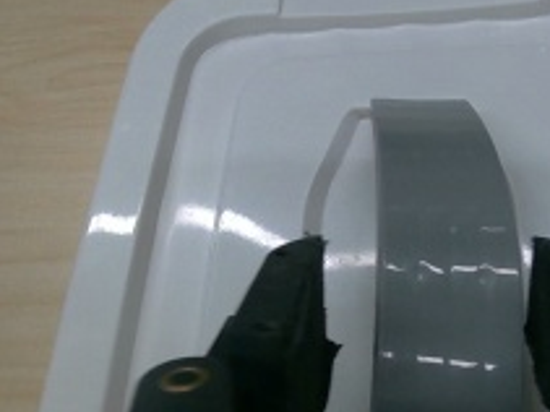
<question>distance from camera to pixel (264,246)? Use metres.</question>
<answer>about 0.155 m</answer>
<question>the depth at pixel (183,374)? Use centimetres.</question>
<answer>about 7.3 cm</answer>
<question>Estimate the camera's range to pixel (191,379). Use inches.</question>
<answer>about 2.8 in</answer>
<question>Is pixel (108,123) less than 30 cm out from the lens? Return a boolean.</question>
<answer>true</answer>
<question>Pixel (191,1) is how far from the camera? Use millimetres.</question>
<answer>about 196 mm</answer>
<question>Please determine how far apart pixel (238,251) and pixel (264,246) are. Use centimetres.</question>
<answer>about 0.7 cm</answer>
